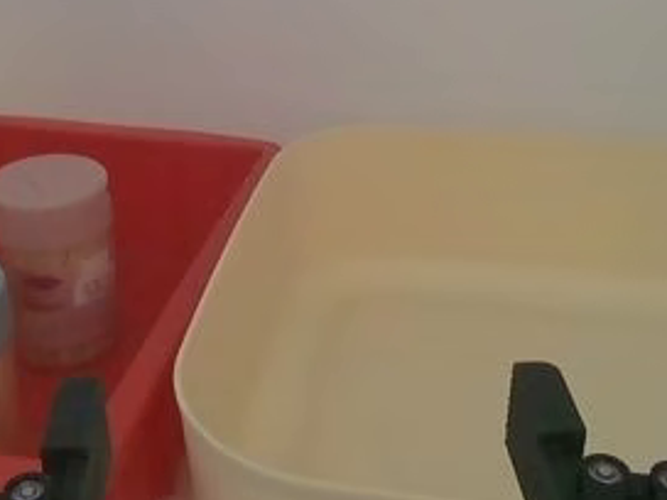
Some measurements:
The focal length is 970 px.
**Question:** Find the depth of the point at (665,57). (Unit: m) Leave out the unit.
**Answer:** 0.501

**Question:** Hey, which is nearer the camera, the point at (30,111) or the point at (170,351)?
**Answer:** point at (170,351)

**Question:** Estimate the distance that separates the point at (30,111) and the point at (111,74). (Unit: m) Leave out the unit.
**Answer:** 0.059

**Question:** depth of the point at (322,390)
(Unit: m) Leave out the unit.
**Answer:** 0.415

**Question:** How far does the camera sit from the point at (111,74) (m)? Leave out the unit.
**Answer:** 0.550

